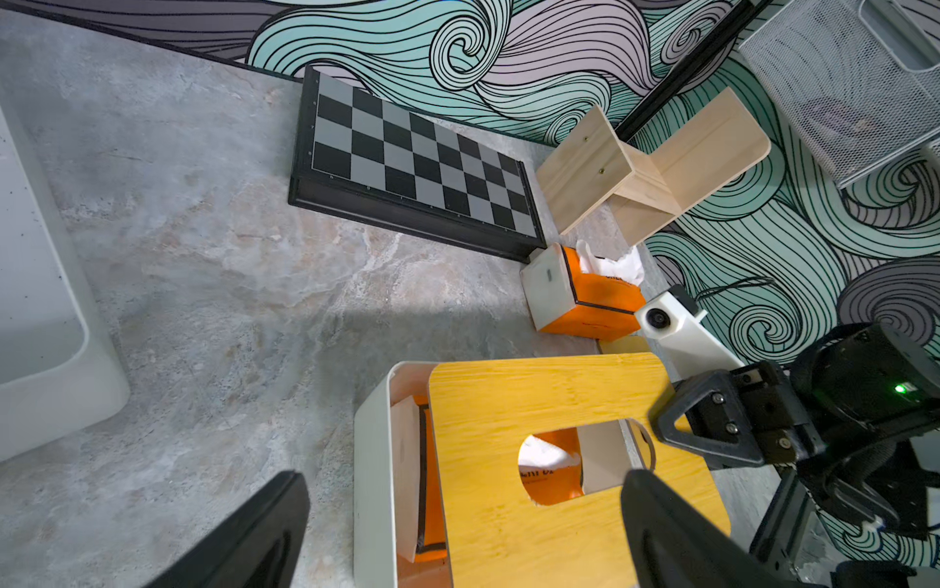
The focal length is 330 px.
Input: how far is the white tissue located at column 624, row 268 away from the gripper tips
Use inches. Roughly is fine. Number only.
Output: 15
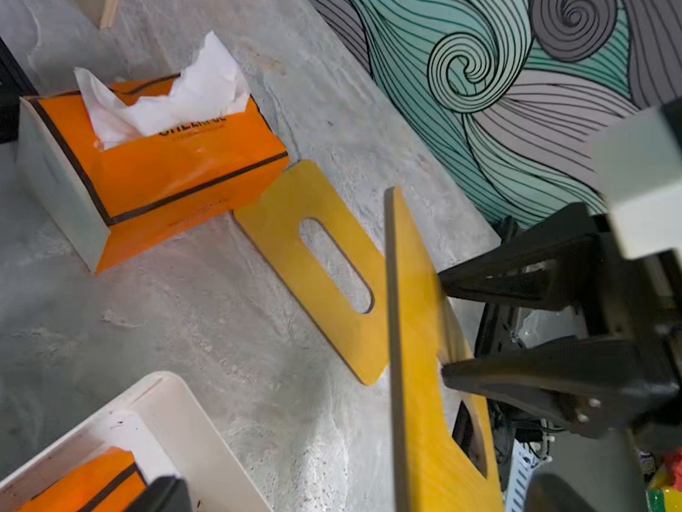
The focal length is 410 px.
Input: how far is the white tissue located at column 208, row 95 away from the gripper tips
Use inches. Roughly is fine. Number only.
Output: 10
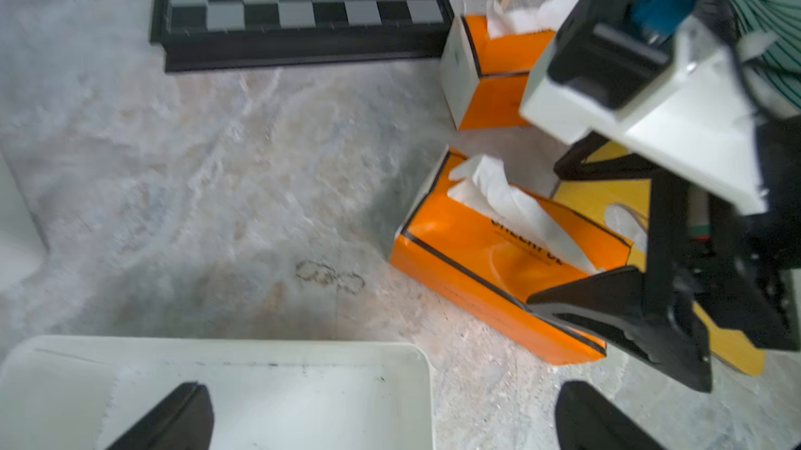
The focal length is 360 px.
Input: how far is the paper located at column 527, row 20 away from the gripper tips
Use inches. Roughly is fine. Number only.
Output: 13
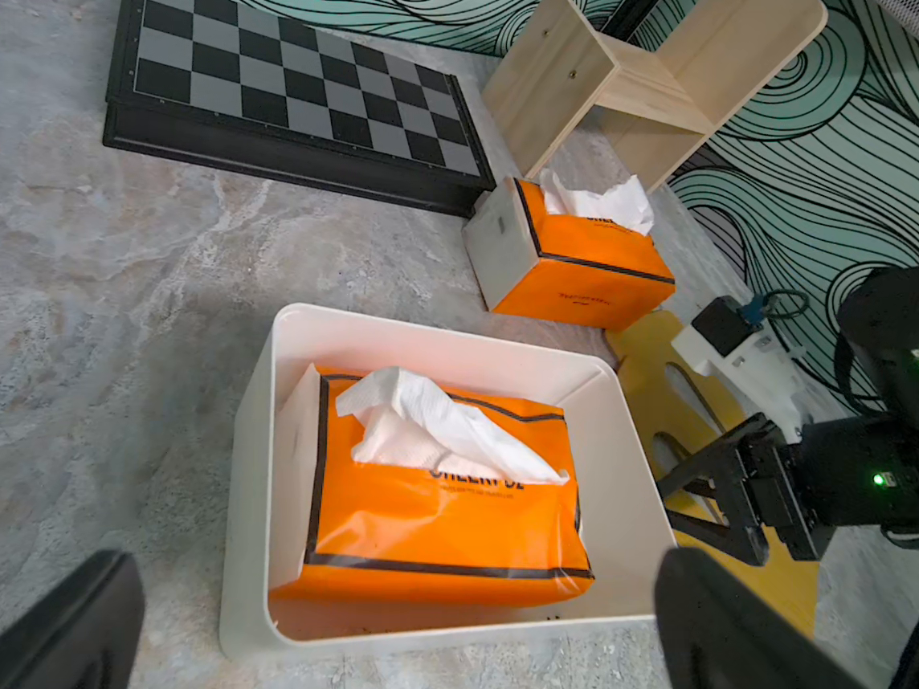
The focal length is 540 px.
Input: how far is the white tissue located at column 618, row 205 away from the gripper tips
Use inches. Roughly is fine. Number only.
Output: 16
